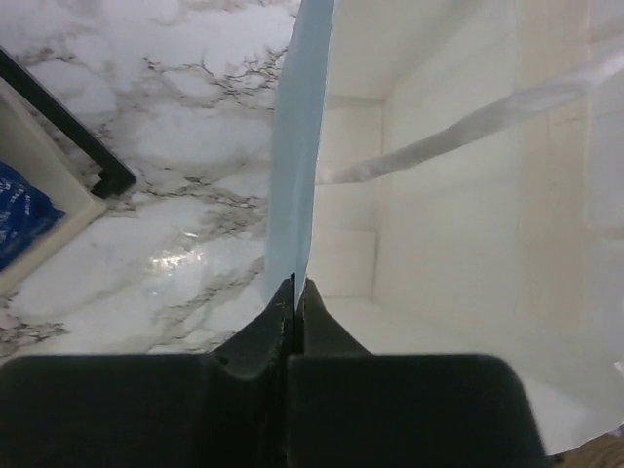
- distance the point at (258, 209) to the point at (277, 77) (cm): 13.3
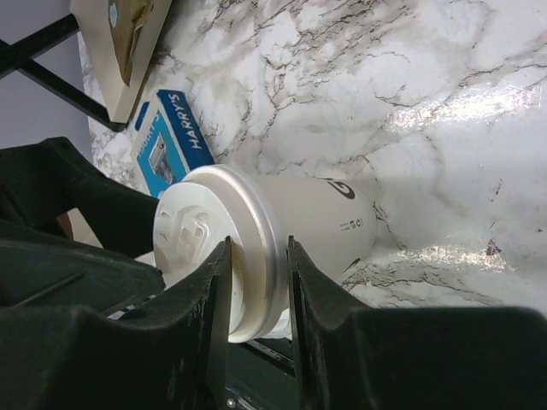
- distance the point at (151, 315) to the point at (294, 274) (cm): 4.7
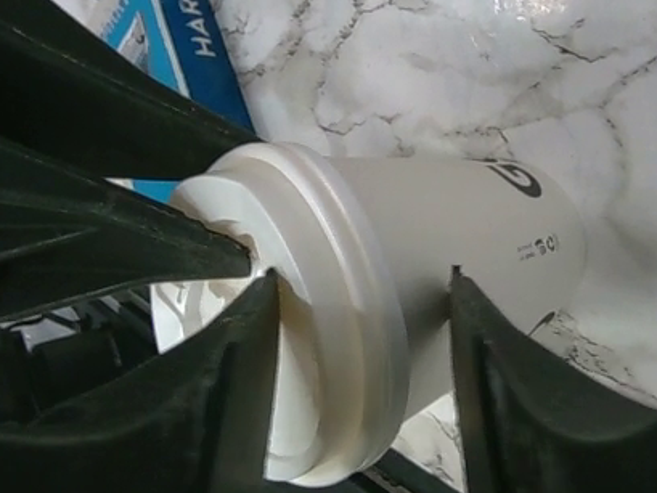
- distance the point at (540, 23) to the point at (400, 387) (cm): 14.0
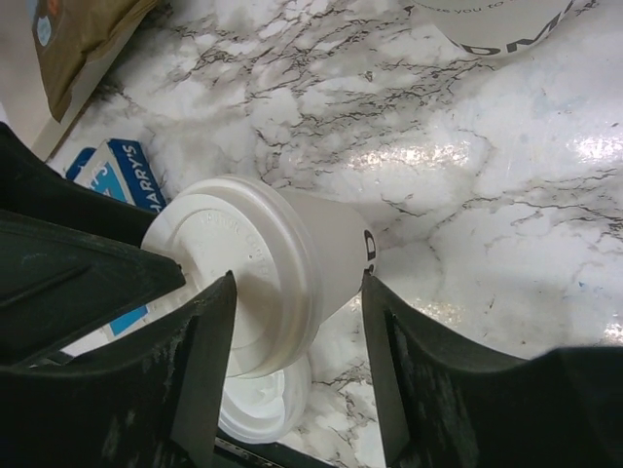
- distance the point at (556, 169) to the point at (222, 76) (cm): 24.2
